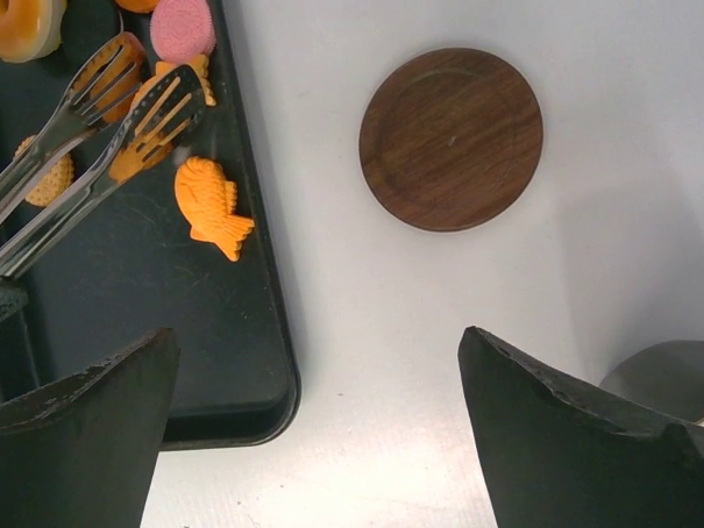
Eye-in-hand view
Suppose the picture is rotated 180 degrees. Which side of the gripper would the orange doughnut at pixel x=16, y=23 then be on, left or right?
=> Right.
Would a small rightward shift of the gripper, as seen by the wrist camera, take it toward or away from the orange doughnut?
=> Away from.
